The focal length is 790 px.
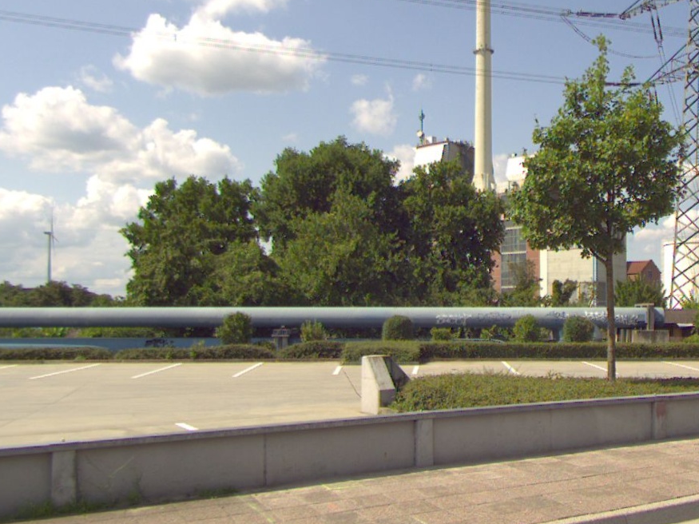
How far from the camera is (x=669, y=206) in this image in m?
10.4

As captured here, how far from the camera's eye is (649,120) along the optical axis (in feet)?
32.6

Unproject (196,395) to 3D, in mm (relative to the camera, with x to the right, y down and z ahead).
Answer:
(-2717, 2313, 14471)

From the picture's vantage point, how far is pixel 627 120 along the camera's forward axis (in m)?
9.88

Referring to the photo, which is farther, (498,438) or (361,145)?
(361,145)

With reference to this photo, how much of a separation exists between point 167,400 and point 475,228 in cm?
5638

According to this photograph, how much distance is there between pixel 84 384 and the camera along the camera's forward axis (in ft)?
56.7

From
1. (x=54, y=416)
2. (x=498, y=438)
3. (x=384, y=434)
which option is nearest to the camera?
(x=384, y=434)

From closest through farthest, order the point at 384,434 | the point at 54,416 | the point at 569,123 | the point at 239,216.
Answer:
1. the point at 384,434
2. the point at 569,123
3. the point at 54,416
4. the point at 239,216

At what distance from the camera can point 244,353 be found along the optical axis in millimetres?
25422

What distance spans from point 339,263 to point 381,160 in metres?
35.2

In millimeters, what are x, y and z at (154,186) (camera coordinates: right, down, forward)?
(-19041, -7135, 81369)

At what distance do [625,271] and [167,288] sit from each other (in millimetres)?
49236

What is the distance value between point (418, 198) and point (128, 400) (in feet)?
182

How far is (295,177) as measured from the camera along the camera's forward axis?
6599cm

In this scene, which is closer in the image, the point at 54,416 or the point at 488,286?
the point at 54,416

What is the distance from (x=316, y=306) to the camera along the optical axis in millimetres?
37280

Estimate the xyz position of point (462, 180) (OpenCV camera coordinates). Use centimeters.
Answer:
(1000, -684, 6838)

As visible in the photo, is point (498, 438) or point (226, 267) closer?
point (498, 438)

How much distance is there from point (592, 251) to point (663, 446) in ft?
11.3

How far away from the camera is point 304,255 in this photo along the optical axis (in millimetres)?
41508

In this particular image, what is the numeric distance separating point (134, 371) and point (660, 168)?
14.2 meters

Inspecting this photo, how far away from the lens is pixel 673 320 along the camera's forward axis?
44.7 meters
